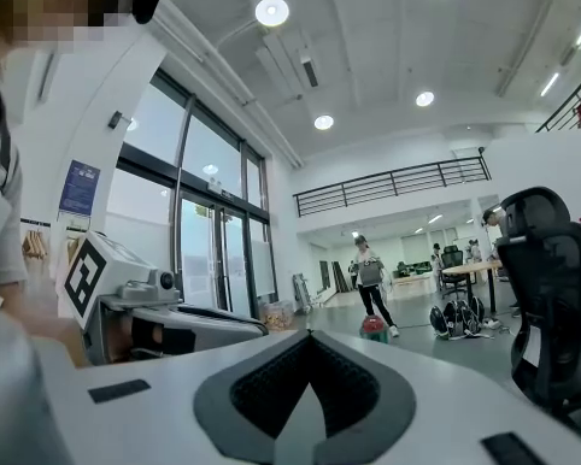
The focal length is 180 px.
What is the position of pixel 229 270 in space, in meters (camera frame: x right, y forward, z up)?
(-1.095, 3.169, -0.667)

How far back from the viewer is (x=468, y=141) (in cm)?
426.1

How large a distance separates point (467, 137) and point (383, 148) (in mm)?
3227

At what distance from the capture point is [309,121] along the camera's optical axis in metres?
4.90

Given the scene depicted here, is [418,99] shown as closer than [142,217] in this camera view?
No

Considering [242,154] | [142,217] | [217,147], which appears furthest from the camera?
[242,154]

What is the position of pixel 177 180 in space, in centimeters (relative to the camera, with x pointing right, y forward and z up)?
(-164.6, 244.8, 77.1)

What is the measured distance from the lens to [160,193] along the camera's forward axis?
2260 millimetres

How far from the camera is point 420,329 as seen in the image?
6.656ft

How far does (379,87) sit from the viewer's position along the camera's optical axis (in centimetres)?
380.4

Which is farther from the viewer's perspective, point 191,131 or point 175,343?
point 191,131

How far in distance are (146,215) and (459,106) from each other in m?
8.22

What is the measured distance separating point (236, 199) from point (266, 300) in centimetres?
234.5

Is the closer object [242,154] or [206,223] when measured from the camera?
[206,223]

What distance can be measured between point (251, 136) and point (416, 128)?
16.996 ft

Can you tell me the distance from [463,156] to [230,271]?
753.7 cm

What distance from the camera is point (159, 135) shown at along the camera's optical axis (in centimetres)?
229.9

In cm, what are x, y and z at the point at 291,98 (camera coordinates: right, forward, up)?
(-5.2, 415.4, 345.6)

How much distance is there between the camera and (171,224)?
231.7 centimetres

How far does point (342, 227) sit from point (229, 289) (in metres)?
3.88

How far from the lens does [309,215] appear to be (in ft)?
18.82

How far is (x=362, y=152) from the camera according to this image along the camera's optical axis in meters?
5.50

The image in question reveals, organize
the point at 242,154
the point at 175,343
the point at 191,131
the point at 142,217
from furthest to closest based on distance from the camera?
the point at 242,154 > the point at 191,131 > the point at 142,217 > the point at 175,343
